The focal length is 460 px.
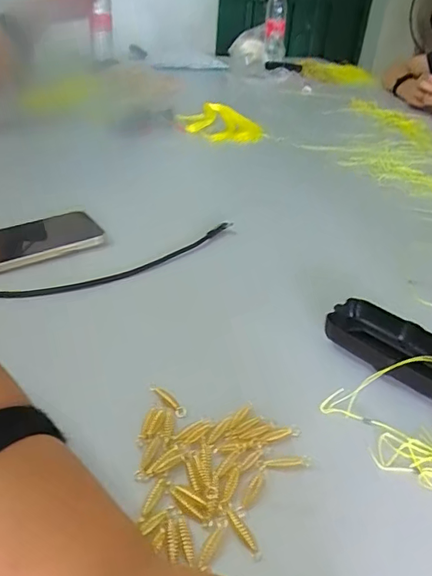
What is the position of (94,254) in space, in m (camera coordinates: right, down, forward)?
(-0.124, -0.034, 0.470)

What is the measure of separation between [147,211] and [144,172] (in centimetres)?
11.4

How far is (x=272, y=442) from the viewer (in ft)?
0.96

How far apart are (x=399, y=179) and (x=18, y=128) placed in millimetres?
592

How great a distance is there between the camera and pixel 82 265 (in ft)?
1.54

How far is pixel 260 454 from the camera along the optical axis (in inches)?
11.15

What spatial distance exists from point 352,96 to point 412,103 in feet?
0.45

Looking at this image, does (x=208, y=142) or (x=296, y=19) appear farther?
(x=296, y=19)

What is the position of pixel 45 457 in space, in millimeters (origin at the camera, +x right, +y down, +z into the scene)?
(-74, 74, 201)

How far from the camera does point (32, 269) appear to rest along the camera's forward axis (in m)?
0.44

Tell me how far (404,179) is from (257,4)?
159.6 centimetres

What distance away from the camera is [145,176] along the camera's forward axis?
780 millimetres

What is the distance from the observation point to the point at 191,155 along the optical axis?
2.548 feet

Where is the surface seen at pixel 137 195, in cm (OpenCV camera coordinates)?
(-14.1, -16.5, 82.3)

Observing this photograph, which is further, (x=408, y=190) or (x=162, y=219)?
(x=162, y=219)

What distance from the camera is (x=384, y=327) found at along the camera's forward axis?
0.38m

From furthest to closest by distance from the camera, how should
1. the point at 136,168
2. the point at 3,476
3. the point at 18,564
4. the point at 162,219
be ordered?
the point at 162,219
the point at 136,168
the point at 3,476
the point at 18,564

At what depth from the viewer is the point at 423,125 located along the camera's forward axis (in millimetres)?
899

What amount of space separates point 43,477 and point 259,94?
1.15 m

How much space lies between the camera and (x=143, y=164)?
764 mm

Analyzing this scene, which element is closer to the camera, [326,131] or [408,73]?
[326,131]

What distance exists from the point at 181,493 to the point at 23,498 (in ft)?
0.33

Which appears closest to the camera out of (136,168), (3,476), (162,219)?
(3,476)
